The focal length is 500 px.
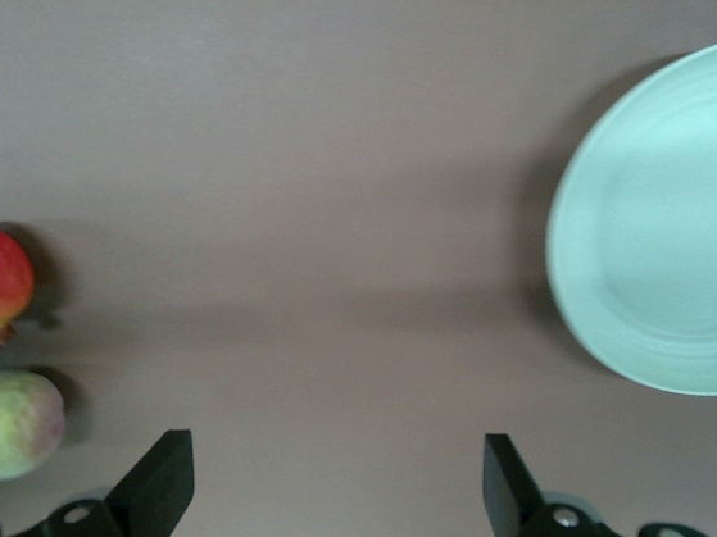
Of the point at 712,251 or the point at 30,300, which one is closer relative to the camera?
the point at 712,251

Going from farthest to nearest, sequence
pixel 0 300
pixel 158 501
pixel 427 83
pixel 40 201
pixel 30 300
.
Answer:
pixel 30 300 → pixel 40 201 → pixel 0 300 → pixel 427 83 → pixel 158 501

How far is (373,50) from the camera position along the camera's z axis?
30.9 cm

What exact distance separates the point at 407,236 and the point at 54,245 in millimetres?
263

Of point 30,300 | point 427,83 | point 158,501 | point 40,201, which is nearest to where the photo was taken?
point 158,501

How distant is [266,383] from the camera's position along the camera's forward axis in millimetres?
392

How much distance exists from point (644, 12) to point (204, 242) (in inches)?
12.62

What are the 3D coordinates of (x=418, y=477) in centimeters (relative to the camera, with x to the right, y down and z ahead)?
(4.9, 17.0, 40.2)

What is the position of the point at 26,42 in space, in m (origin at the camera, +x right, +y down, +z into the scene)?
(-0.220, -0.150, 0.333)

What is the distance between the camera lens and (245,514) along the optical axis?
0.434 meters

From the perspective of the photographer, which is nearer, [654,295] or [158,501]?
[158,501]

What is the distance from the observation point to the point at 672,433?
1.194 ft

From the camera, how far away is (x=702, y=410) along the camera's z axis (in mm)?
356

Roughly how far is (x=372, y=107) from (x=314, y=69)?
44mm

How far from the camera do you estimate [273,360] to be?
1.262 ft

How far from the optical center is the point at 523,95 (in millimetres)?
307

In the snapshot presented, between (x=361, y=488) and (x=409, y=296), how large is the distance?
0.176 meters

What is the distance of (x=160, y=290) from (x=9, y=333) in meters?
0.110

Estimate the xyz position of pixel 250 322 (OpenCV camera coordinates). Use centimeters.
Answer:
(-8.1, 4.1, 37.7)

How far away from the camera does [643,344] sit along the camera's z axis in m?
0.336

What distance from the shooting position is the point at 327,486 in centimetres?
41.5

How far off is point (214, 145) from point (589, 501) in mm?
395

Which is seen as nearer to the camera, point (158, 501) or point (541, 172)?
point (158, 501)
